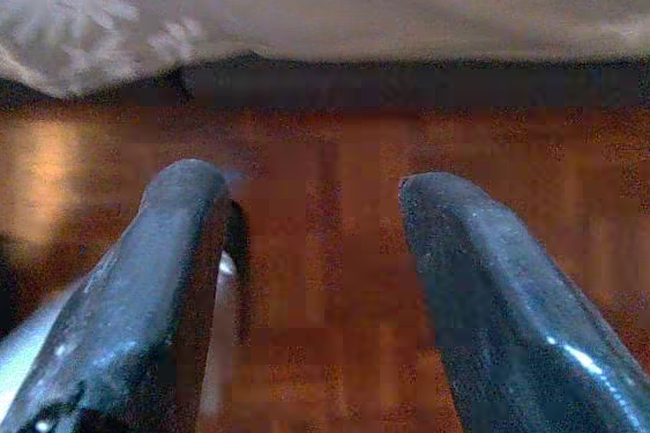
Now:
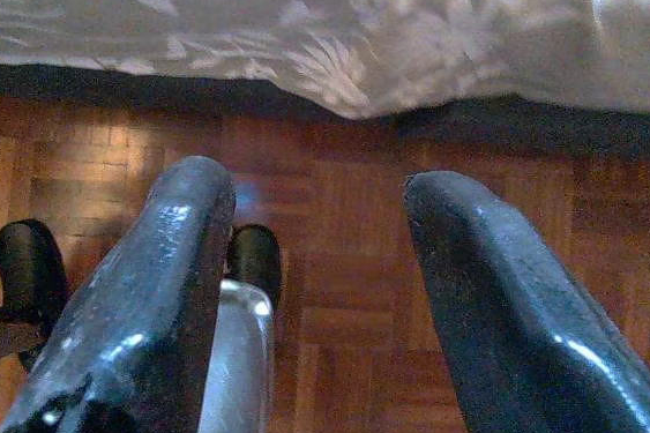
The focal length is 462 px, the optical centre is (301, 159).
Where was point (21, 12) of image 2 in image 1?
out of view
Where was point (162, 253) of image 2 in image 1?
on the gripper
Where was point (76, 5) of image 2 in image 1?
out of view
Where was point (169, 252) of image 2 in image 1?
on the gripper
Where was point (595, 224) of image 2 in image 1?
hidden
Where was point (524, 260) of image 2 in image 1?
on the gripper
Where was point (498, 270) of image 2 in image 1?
on the gripper
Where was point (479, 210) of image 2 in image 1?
on the gripper
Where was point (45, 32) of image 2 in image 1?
out of view
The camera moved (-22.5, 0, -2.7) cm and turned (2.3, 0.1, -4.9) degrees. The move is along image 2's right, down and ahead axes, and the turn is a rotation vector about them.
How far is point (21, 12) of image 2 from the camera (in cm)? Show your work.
Same point in image 1: out of view, so can't triangulate
Depth ≈ 28.6 cm
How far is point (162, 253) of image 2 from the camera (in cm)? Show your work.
Same point in image 1: it moves with the camera, so can't triangulate
Depth ≈ 6.3 cm
